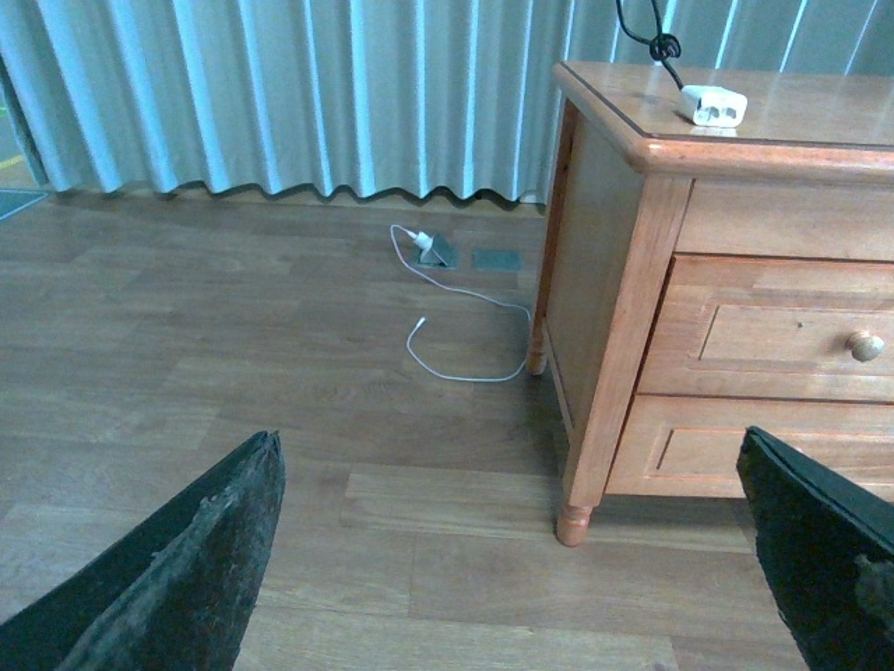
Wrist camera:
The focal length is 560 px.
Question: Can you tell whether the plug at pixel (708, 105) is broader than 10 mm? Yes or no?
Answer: Yes.

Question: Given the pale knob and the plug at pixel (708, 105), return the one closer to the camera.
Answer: plug

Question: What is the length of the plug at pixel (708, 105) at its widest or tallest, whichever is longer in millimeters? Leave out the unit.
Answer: 52

